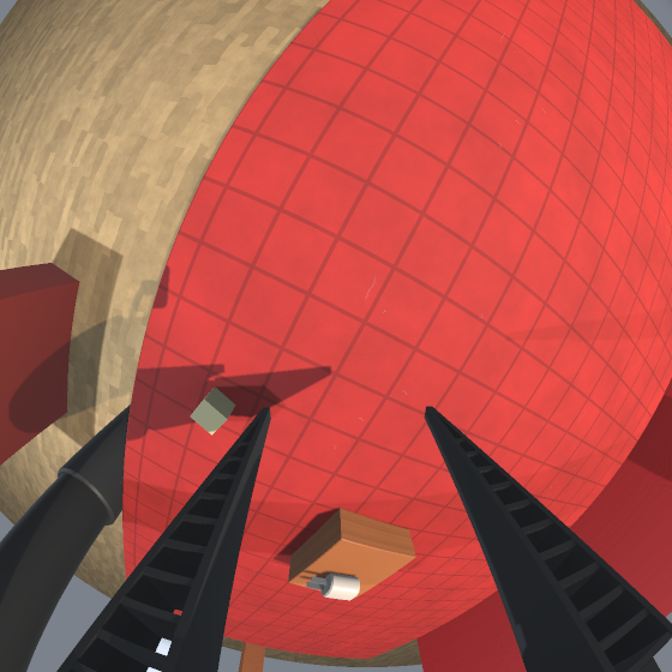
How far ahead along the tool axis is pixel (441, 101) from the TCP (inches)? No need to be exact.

3

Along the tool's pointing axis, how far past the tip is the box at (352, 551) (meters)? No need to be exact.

0.04

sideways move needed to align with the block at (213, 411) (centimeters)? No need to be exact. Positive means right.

-9

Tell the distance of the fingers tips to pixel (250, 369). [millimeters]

100

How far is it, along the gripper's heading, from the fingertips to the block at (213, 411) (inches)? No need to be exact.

2

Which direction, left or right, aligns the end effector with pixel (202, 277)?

left

